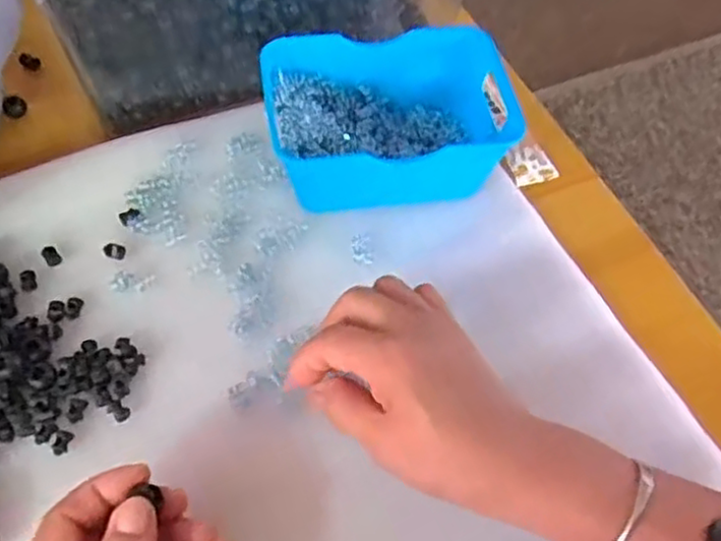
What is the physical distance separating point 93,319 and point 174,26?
0.712 feet

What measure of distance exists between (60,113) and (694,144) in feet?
3.56

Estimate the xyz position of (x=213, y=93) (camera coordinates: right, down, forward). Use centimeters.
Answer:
(-10.4, -12.6, 50.1)

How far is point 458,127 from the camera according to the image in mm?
489

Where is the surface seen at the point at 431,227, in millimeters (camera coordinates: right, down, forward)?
(46, -28, 456)

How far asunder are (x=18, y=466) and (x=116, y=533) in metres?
0.10

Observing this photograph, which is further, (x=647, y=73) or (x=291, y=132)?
(x=647, y=73)

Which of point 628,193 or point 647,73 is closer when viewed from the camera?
point 628,193

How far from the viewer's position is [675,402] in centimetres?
40.0

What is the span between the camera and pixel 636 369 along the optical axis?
1.346ft

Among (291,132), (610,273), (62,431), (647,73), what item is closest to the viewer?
(62,431)

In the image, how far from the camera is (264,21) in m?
0.49

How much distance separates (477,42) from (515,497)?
0.961 ft

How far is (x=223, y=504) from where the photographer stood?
14.23 inches

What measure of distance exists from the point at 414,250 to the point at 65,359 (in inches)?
8.42

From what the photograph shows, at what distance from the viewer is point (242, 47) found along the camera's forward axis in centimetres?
48.4

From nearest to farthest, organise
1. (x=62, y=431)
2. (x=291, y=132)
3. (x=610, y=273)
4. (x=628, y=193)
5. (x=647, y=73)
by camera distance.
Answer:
1. (x=62, y=431)
2. (x=291, y=132)
3. (x=610, y=273)
4. (x=628, y=193)
5. (x=647, y=73)

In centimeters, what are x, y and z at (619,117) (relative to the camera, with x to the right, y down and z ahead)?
(47.3, -27.9, 129.0)

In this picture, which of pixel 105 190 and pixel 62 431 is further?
pixel 105 190

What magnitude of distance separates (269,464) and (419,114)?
262 millimetres

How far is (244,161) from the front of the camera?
0.47m

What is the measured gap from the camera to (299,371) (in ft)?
1.19

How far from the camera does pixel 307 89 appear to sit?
1.504ft
